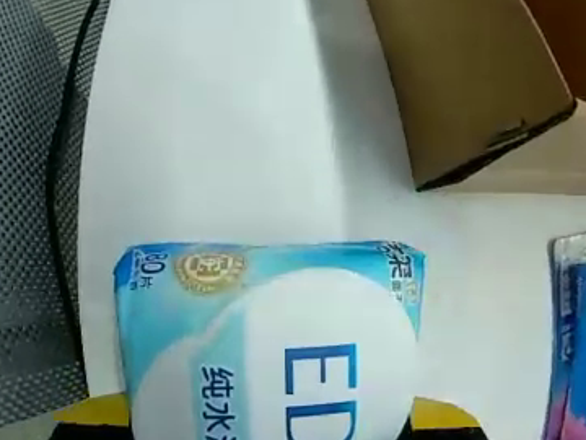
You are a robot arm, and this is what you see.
### How far away from the viewer does the white counter located at x=233, y=124 sit? (in cm)
14.3 centimeters.

### How far away from the viewer does the open brown cardboard shoe box located at x=479, y=26 sit? (in cm)
9.1 centimeters.

### How far away from the viewer does the spot at pixel x=428, y=292 sit? (in cm)
14.4 centimeters.

### How far away from the viewer does the spot at pixel x=481, y=266 sit? (in cm)
15.1 centimeters.

